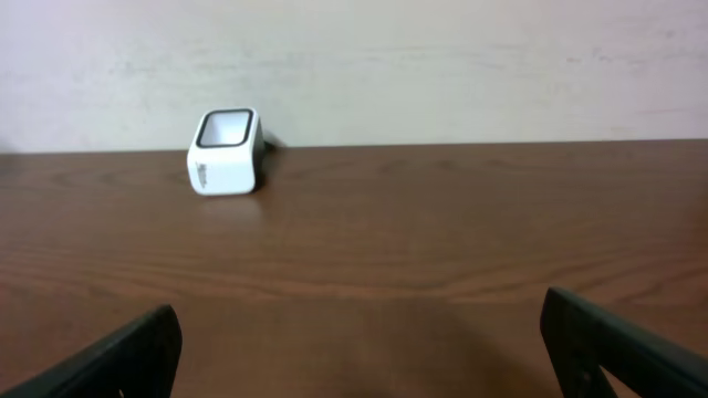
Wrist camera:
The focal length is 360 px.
How much greater is the camera distance to point (441, 275) than to point (406, 334)?
Answer:
The depth of point (441, 275) exceeds that of point (406, 334) by 5.1cm.
depth from camera for point (584, 165)
Answer:
From the viewpoint of this photo, point (584, 165) is 50.7cm away.
Depth of point (664, 188) from the viewer?
Answer:
The photo places point (664, 188) at a depth of 44.5cm.
How far is point (584, 165) from point (656, 231)?
Answer:
As the crow flies, point (584, 165) to point (656, 231) is 15.7cm.
From this vantage point, how far off is point (224, 302)?
Answer:
The estimated depth of point (224, 302) from the camera is 32.7cm.
Let me know the depth of point (196, 278).
Answer:
Point (196, 278) sits 35.6cm from the camera.
